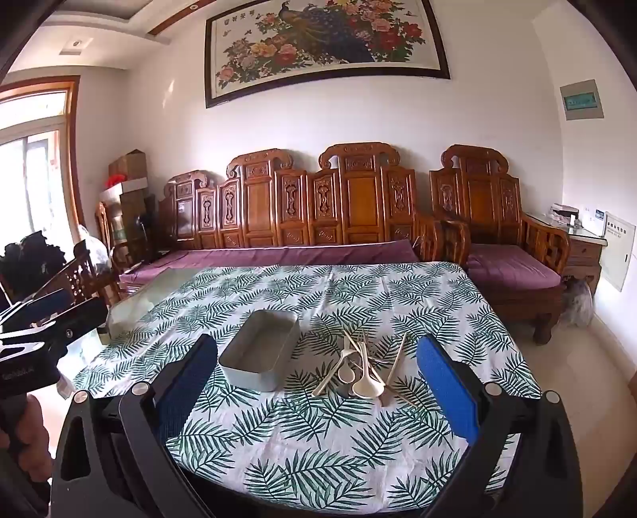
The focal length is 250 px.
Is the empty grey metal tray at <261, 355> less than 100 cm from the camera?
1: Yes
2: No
1
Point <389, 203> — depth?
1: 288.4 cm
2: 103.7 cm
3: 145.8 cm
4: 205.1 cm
3
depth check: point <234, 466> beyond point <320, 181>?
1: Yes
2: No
2
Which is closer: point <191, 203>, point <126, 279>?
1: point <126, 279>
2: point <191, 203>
1
